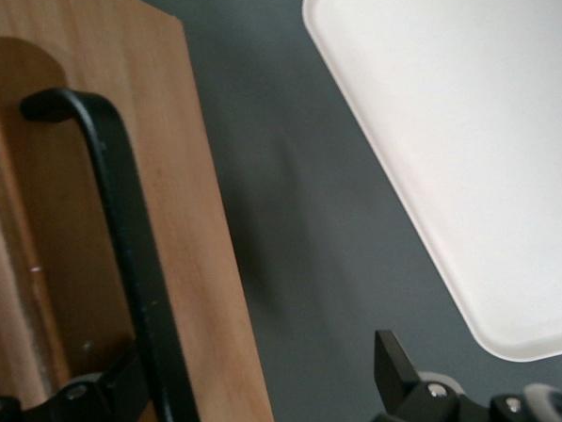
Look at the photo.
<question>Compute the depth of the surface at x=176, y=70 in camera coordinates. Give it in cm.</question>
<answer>19.8</answer>
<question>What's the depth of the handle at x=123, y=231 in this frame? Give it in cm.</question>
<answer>10.2</answer>
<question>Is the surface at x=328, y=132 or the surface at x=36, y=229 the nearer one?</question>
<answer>surface at x=36, y=229</answer>
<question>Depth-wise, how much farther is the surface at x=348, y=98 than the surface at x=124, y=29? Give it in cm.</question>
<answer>16.5</answer>
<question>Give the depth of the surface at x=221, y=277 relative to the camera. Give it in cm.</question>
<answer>19.5</answer>
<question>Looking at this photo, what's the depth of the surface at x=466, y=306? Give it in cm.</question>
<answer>32.4</answer>
